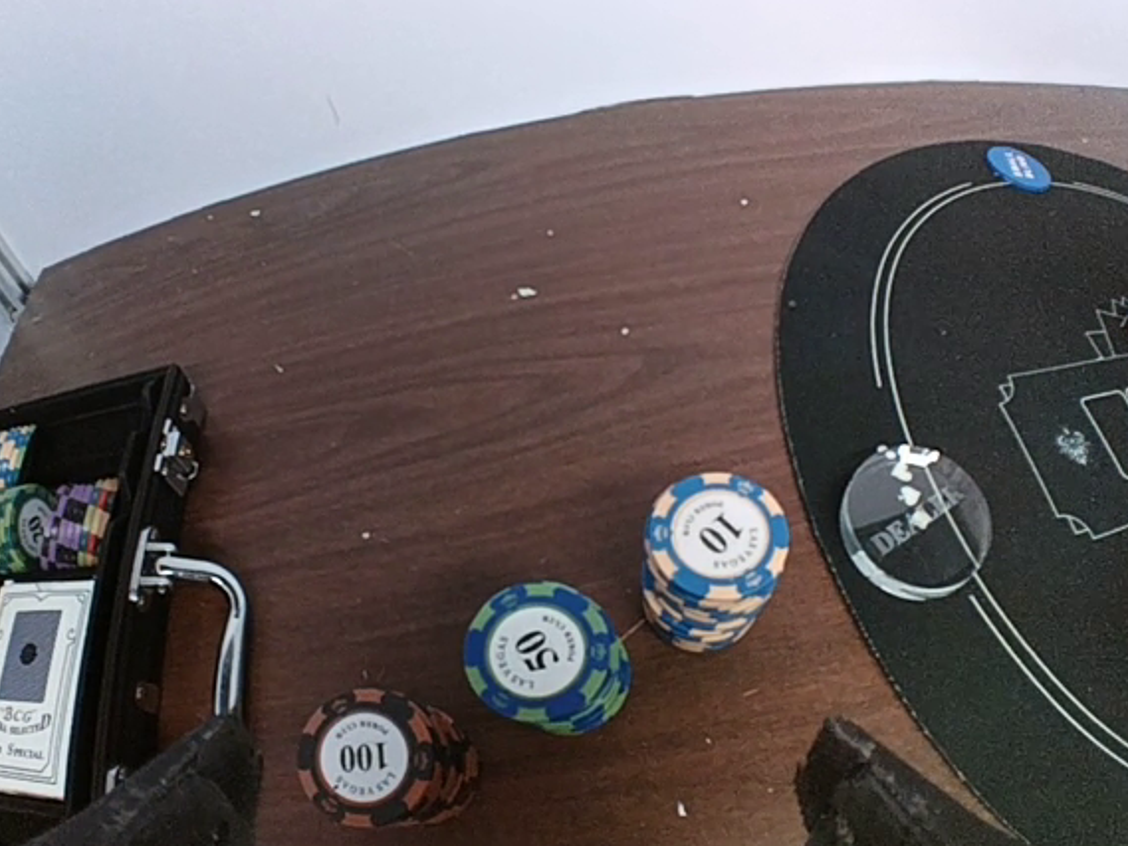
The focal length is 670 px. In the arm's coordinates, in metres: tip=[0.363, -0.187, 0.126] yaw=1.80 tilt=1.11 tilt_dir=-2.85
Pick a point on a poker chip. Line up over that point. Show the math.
Poker chip: at (546, 656)
Going straight down, the gripper lands at: (570, 822)
Gap right in the image: about -0.003 m
Gap up in the image: about 0.041 m
Image right, in the arm's axes = (cos(yaw), sin(yaw)) = (cos(1.80), sin(1.80)) = (-0.227, 0.974)
Image up, in the arm's axes = (-sin(yaw), cos(yaw)) = (-0.974, -0.227)
Move = gap right * image right + gap up * image up = -0.003 * (-0.227, 0.974) + 0.041 * (-0.974, -0.227) = (-0.039, -0.012) m
Goal = tip + move = (0.363, -0.187) + (-0.039, -0.012) = (0.324, -0.199) m
Length of the move = sqrt((-0.039)^2 + (-0.012)^2) = 0.041 m
Lined up before the move (within 0.02 m)? 0.041 >= 0.02, so no
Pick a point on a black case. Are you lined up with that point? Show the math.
Black case: at (143, 444)
Going straight down, the gripper lands at: (570, 822)
Gap right in the image: about -0.173 m
Gap up in the image: about 0.132 m
Image right, in the arm's axes = (cos(yaw), sin(yaw)) = (cos(1.80), sin(1.80)) = (-0.227, 0.974)
Image up, in the arm's axes = (-sin(yaw), cos(yaw)) = (-0.974, -0.227)
Move = gap right * image right + gap up * image up = -0.173 * (-0.227, 0.974) + 0.132 * (-0.974, -0.227) = (-0.089, -0.198) m
Goal = tip + move = (0.363, -0.187) + (-0.089, -0.198) = (0.274, -0.385) m
Length of the move = sqrt((-0.089)^2 + (-0.198)^2) = 0.217 m
Lined up (within 0.02 m)? 0.217 >= 0.02, so no
